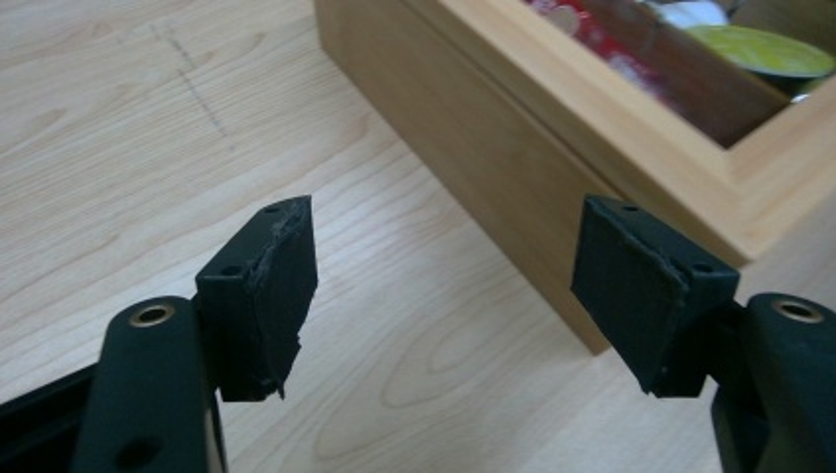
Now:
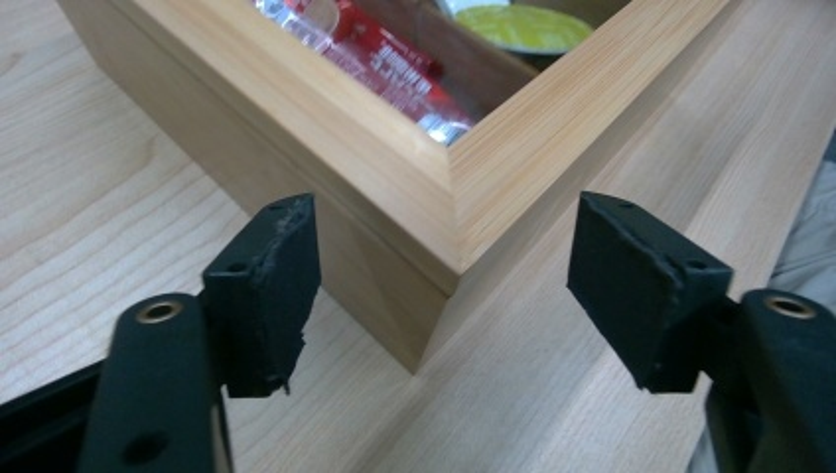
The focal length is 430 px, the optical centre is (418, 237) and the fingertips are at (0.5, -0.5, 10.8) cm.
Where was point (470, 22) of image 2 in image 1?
[703, 40]
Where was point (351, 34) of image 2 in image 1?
[587, 40]
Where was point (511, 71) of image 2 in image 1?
[752, 90]
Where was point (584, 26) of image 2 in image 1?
[819, 52]
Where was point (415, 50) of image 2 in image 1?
[641, 62]
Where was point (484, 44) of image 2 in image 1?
[723, 62]
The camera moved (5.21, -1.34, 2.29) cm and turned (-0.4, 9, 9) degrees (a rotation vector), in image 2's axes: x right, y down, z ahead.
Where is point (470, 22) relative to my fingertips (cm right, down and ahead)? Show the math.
Same point in image 1: (703, 40)
Lens distortion: small
With the camera's turn undone = (703, 40) rotated by (0.4, -9, -9) degrees = (585, 18)
Disparity in x = 585 - 470 = 115 px
Pixels from centre = 585 - 418 = 167 px
Depth = (focal length * move right - pixels from centre * move ahead) / disparity = (430 * 5.21 - 167 * 2.29) / 115 = (2240.3 - 382.43) / 115 = 1857.87 / 115 = 16.2 cm
Right of the camera = (x - centre x) * depth / focal length = (470 - 418) * 16.2 / 430 = 2.0 cm
Down from the camera = (y - centre y) * depth / focal length = (22 - 237) * 16.2 / 430 = -8.1 cm
From the fingertips = (right, down, depth) - fingertips = (2.0, -8.1, 16.2) - (0.5, -0.5, 10.8) = (1.5, -7.6, 5.4) cm
Would the fingertips close on that exact spot? no
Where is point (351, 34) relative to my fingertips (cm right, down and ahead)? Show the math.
Same point in image 1: (587, 40)
Lens distortion: small
With the camera's turn undone = (587, 40) rotated by (0.4, -9, -9) degrees = (482, 27)
Disparity in x = 482 - 351 = 131 px
Pixels from centre = 482 - 418 = 64 px
Depth = (focal length * move right - pixels from centre * move ahead) / disparity = (430 * 5.21 - 64 * 2.29) / 131 = (2240.3 - 146.56) / 131 = 2093.74 / 131 = 16.0 cm
Right of the camera = (x - centre x) * depth / focal length = (351 - 418) * 16.0 / 430 = -2.5 cm
Down from the camera = (y - centre y) * depth / focal length = (34 - 237) * 16.0 / 430 = -7.6 cm
From the fingertips = (right, down, depth) - fingertips = (-2.5, -7.6, 16.0) - (0.5, -0.5, 10.8) = (-3.0, -7.1, 5.2) cm
Would the fingertips close on that exact spot? no
